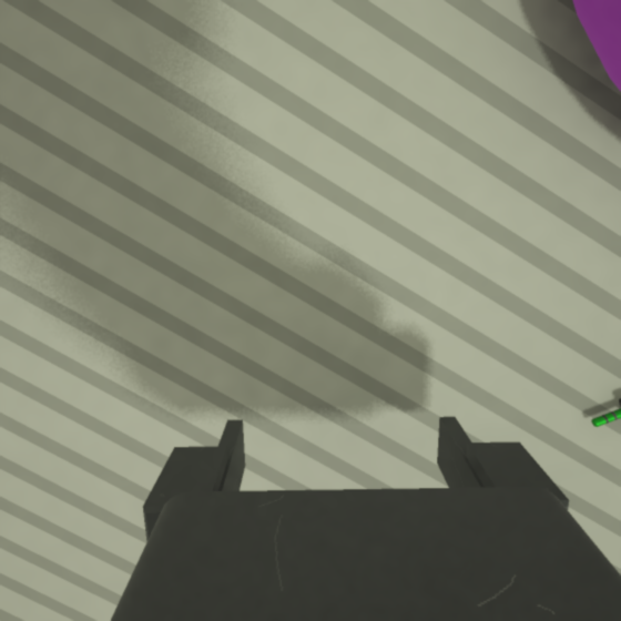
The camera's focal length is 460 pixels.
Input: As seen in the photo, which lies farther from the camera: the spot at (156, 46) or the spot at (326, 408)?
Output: spot at (326, 408)
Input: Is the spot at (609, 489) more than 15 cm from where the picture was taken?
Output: Yep.
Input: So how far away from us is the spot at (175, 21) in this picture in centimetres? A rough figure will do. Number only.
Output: 16
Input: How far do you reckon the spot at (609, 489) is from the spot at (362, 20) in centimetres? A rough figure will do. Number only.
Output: 21
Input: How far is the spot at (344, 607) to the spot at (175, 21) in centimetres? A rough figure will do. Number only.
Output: 18
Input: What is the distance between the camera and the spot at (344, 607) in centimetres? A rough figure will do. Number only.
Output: 7
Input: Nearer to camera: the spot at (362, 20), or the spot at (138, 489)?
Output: spot at (362, 20)
